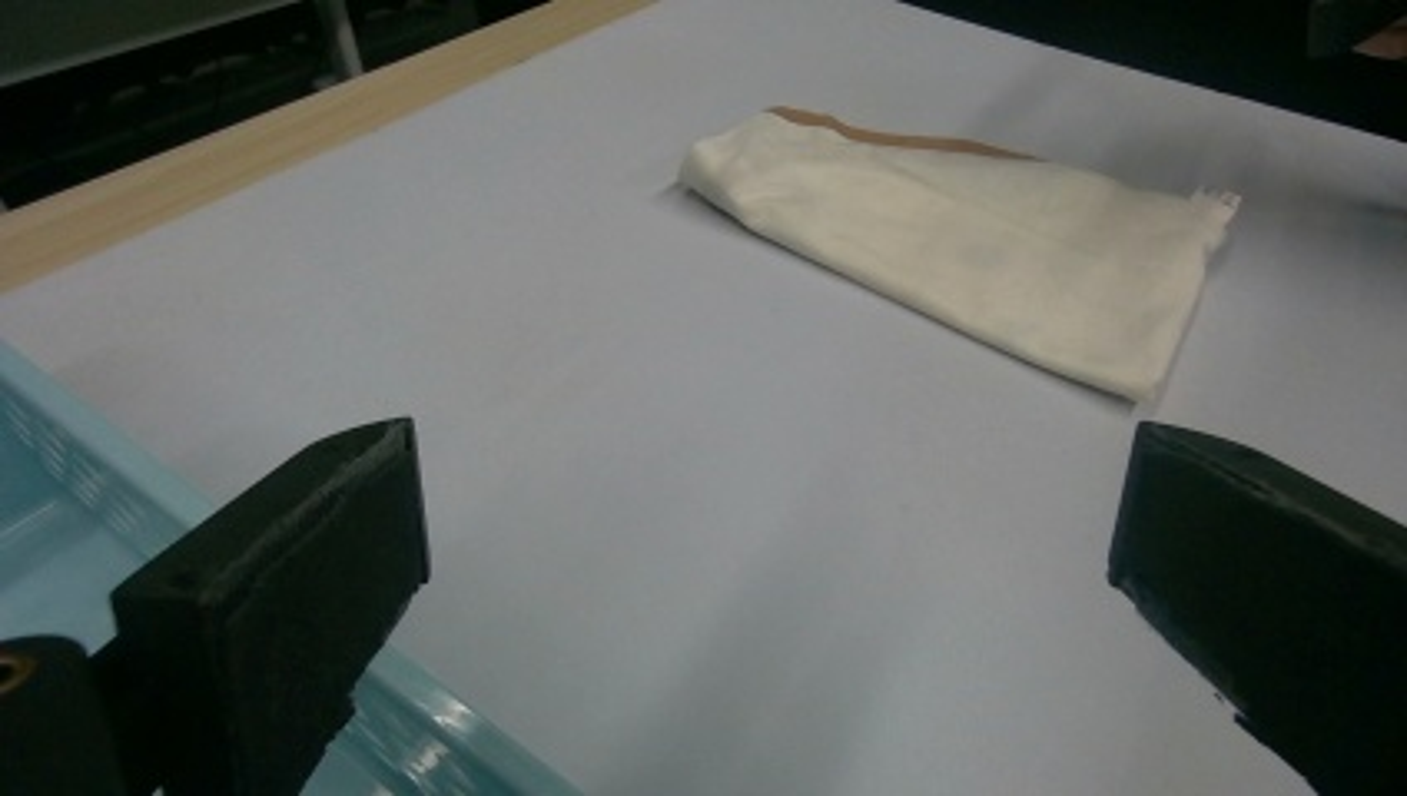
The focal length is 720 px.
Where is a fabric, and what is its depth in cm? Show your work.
Location: (1046, 257)
Endpoints: (706, 139), (1194, 302)
Apparent size = sqrt((1194 - 706)**2 + (302 - 139)**2) = 515 px
Real size ~ 23.2 cm
Distance = focal length * real size / apparent size = 720 * 23.2 / 515 = 32.4 cm
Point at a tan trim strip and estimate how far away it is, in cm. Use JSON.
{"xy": [71, 223], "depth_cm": 34.6}
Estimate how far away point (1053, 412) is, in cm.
28.0
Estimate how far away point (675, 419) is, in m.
0.264
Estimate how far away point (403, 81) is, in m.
0.466
